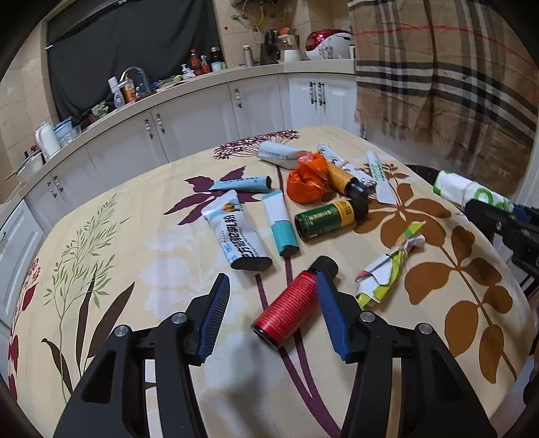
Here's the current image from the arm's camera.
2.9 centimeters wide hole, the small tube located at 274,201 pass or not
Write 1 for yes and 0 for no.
1
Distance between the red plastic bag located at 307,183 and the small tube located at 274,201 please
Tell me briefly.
The distance is about 4.0 centimeters.
